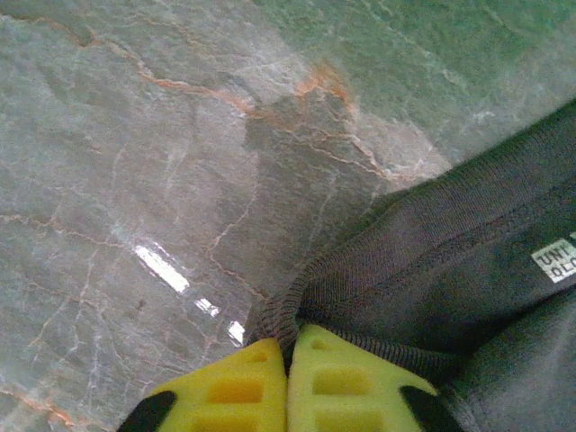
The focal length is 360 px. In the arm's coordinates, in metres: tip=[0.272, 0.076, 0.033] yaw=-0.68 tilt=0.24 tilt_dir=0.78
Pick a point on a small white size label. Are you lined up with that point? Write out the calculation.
Small white size label: pixel (554, 258)
Where the gripper would land: (287, 318)
Gap right in the image ≈ 0.081 m
Gap up in the image ≈ 0.018 m
Image right, in the arm's axes = (cos(yaw), sin(yaw)) = (cos(-0.68), sin(-0.68)) = (0.778, -0.629)
Image up, in the arm's axes = (-sin(yaw), cos(yaw)) = (0.629, 0.778)
Move = gap right · image right + gap up · image up = 0.081 · (0.778, -0.629) + 0.018 · (0.629, 0.778) = (0.074, -0.037) m
Target = tip + move = (0.272, 0.076) + (0.074, -0.037) = (0.346, 0.039) m
Length of the move = √(0.074² + (-0.037)²) = 0.083 m
Lined up (within 0.02 m)? 0.083 ≥ 0.02, so no
